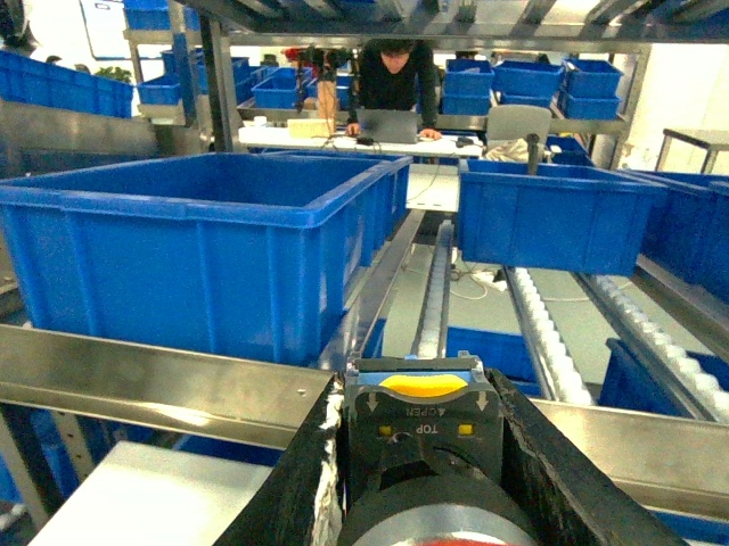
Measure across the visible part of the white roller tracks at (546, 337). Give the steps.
True size ≈ 5.7 cm
Endpoints: (527, 347), (559, 331)
Apparent size = √((559 − 527)² + (347 − 331)²) = 36 px
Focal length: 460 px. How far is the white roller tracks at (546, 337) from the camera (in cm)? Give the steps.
Depth = focal length × true size / apparent size = 460 × 5.7 / 36 = 72.8 cm
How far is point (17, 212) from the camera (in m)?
0.427
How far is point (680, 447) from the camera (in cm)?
42.2
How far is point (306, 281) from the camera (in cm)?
41.9
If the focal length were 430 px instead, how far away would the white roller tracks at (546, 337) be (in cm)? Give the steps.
Depth = focal length × true size / apparent size = 430 × 5.7 / 36 = 68.1 cm
